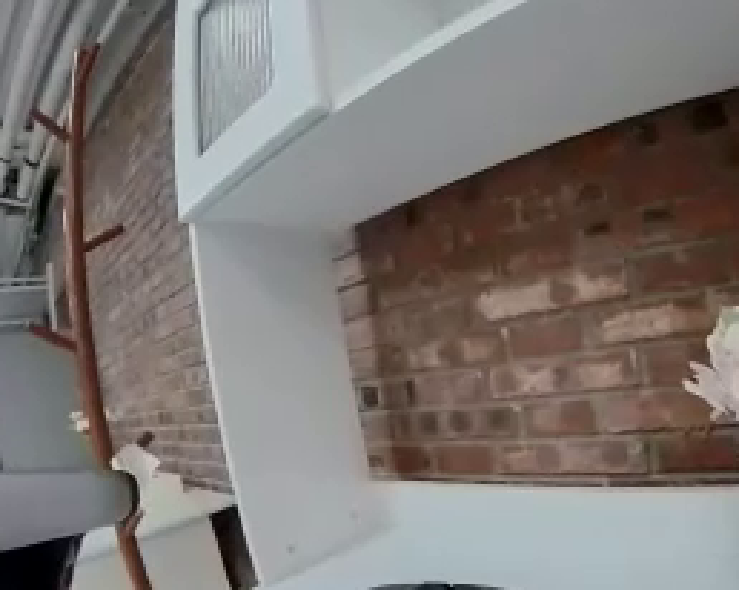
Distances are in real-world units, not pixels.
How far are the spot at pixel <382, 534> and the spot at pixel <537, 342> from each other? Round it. The distance is about 40 cm.
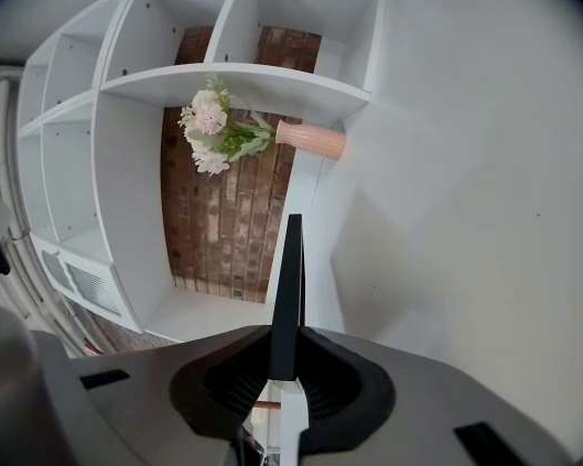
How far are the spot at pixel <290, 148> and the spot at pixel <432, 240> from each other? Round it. The distance is about 52 cm.
